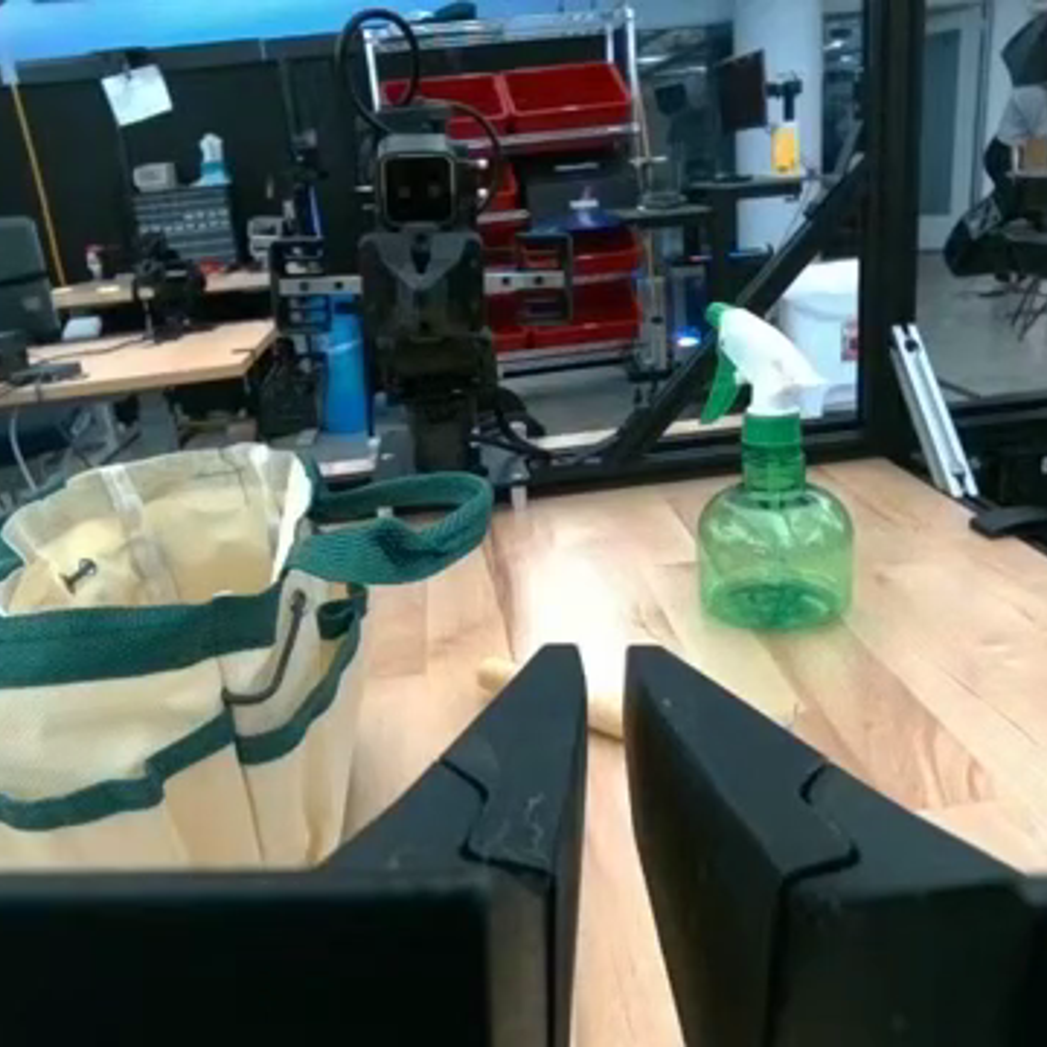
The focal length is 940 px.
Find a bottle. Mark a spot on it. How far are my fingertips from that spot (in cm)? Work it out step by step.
Where the fingertips would meet: pixel (609, 696), depth ≈ 11.0 cm
Bottle: pixel (777, 522), depth ≈ 49.9 cm
Ahead = object depth - fingertip depth = 49.9 - 11.0 = 38.9 cm
Right of the fingertips ≈ 12.5 cm
Down from the fingertips ≈ -2.4 cm
Total distance = √(ahead² + right² + down²) = √(38.9² + 12.5² + (-2.4)²) = 40.9 cm
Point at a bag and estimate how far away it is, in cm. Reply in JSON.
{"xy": [103, 577], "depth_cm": 39.8}
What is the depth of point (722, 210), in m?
3.960
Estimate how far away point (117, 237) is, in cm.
434.3
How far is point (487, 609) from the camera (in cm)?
57.7
